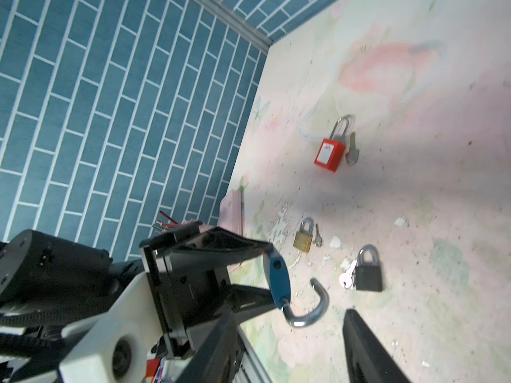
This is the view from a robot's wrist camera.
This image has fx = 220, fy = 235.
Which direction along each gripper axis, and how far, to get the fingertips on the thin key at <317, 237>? 56 mm right, 140 mm down, 240 mm forward
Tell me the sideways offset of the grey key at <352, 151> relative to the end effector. 110 mm right
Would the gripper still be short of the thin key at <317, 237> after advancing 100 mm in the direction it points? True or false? True
